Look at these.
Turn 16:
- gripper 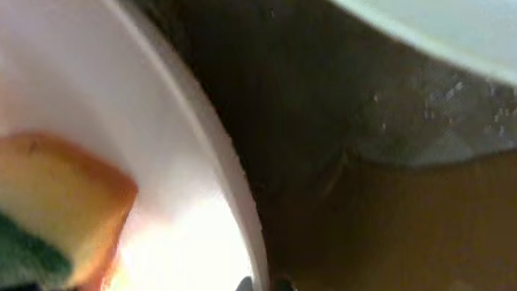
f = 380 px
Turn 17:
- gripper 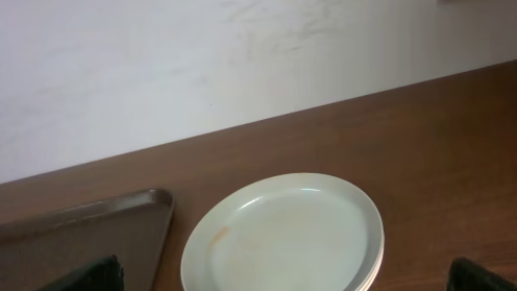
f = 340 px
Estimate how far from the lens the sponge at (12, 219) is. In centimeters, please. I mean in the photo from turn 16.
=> 9.1cm.
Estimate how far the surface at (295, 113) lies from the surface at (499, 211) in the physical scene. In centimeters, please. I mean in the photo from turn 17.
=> 37.4cm.
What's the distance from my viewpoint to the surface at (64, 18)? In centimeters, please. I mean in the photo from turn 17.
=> 54.4cm.
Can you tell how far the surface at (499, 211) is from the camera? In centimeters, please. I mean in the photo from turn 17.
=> 30.1cm.
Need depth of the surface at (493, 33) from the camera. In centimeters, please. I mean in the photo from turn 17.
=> 56.6cm.
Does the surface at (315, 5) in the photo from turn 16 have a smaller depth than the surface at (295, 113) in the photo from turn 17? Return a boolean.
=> True
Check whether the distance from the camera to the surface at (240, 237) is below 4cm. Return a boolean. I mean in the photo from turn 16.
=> False
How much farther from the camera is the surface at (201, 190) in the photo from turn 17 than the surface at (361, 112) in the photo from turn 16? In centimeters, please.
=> 39.1cm.
